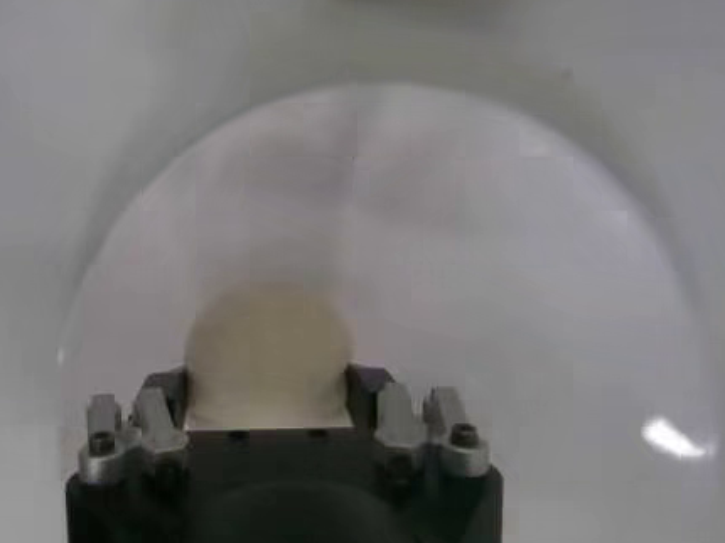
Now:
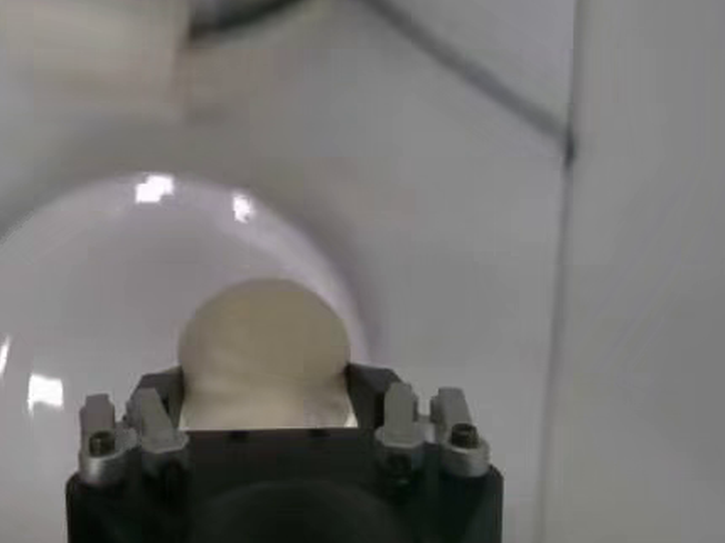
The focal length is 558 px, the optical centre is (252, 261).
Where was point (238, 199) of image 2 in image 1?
[520, 126]
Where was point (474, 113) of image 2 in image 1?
out of view
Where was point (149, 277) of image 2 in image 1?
[372, 237]
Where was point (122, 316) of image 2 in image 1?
[329, 292]
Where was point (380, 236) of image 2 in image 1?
[701, 199]
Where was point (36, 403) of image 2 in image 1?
hidden
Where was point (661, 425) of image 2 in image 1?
out of view
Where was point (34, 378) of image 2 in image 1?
hidden
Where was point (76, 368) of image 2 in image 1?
hidden
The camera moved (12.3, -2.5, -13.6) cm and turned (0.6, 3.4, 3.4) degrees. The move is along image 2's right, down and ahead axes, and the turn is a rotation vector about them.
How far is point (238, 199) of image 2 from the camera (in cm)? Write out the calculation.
Same point in image 1: (520, 126)
Lens distortion: small
Without the rotation = (520, 126) rotated by (-0.6, -3.4, -3.4) degrees = (472, 121)
Disparity in x = 472 - 238 = 234 px
Pixels from centre = 472 - 252 = 220 px
Depth = (focal length × move right - pixels from centre × move ahead) / disparity = (558 × 12.3 - 220 × (-13.6)) / 234 = (6863.4 - (-2992)) / 234 = 9855.4 / 234 = 42.1 cm
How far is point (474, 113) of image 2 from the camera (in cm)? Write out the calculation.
Same point in image 1: out of view, so can't triangulate
Depth by eye ≈ 46.7 cm
